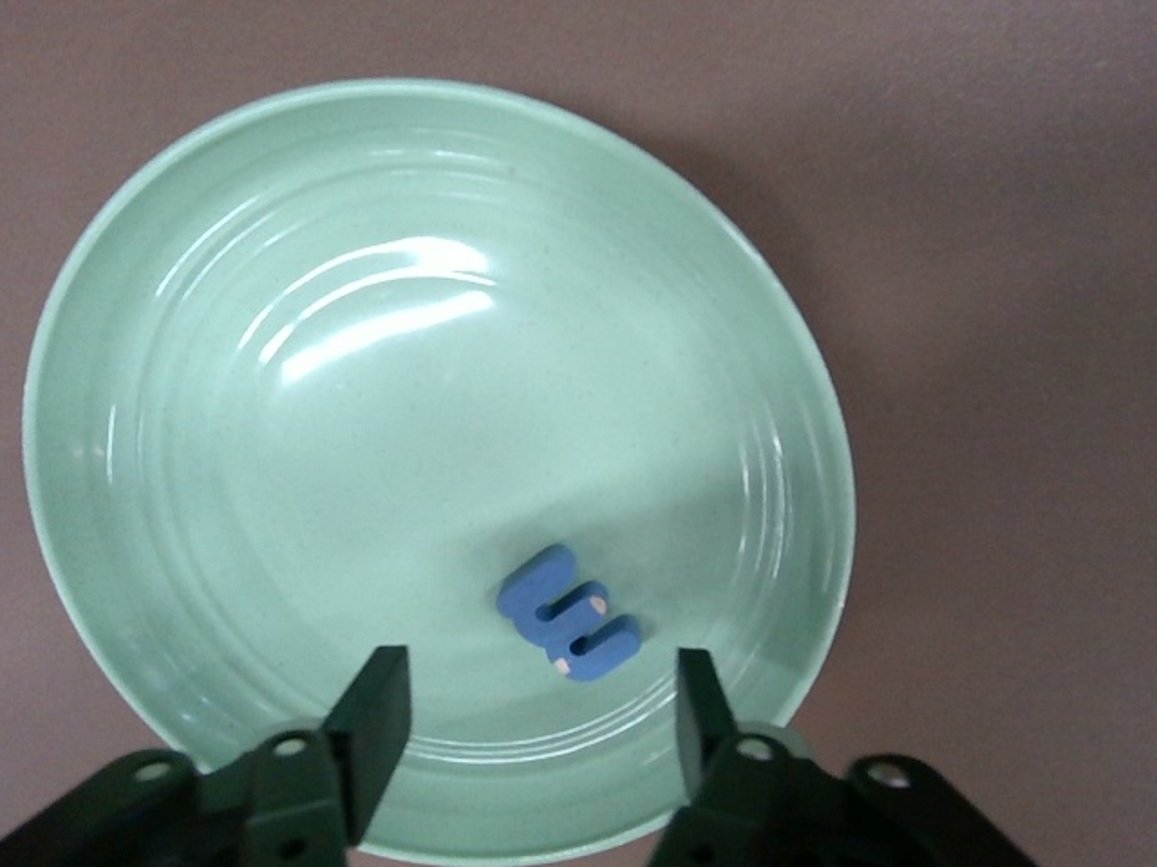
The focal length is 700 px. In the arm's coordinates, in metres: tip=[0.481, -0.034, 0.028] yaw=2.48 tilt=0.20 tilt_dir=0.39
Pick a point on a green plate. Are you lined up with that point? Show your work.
Green plate: pixel (391, 338)
Spot straight below the gripper: (555, 646)
Gap right in the image ≈ -0.040 m
Gap up in the image ≈ 0.082 m
Image right, in the arm's axes = (cos(yaw), sin(yaw)) = (cos(2.48), sin(2.48)) = (-0.789, 0.614)
Image up, in the arm's axes = (-sin(yaw), cos(yaw)) = (-0.614, -0.789)
Move = gap right × image right + gap up × image up = -0.040 × (-0.789, 0.614) + 0.082 × (-0.614, -0.789) = (-0.019, -0.089) m
New position = tip + move = (0.481, -0.034) + (-0.019, -0.089) = (0.462, -0.123) m
Distance to move = √((-0.019)² + (-0.089)²) = 0.091 m
Lined up (within 0.02 m)? 0.091 ≥ 0.02, so no
